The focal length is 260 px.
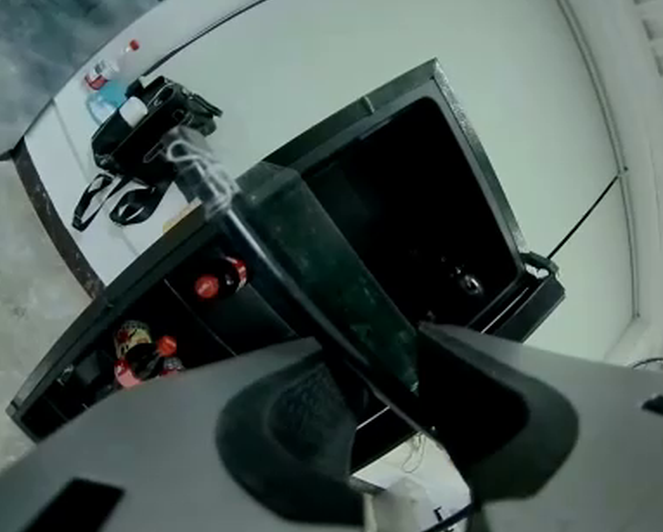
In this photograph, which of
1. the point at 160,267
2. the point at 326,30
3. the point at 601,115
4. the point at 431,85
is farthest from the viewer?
the point at 601,115

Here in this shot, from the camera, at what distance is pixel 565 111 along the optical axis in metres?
0.876

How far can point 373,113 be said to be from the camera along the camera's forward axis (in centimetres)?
25.7

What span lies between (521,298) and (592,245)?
64.00 inches

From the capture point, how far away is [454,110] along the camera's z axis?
0.863 ft

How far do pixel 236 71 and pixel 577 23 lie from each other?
1.889 meters

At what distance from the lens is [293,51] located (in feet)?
2.440

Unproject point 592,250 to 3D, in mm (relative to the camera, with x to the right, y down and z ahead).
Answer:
(1685, -1, 1207)

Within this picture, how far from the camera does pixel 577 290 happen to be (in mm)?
1287

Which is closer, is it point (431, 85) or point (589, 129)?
point (431, 85)

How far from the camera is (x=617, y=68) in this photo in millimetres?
663

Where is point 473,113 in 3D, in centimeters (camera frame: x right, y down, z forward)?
(58.7, -62.9, 85.9)

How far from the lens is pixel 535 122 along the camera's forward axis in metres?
0.888

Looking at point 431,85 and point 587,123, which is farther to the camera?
point 587,123

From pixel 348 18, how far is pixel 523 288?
3.473ft

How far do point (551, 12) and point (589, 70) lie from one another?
446mm

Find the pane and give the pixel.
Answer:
(307, 264)

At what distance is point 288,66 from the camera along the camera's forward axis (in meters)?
0.763
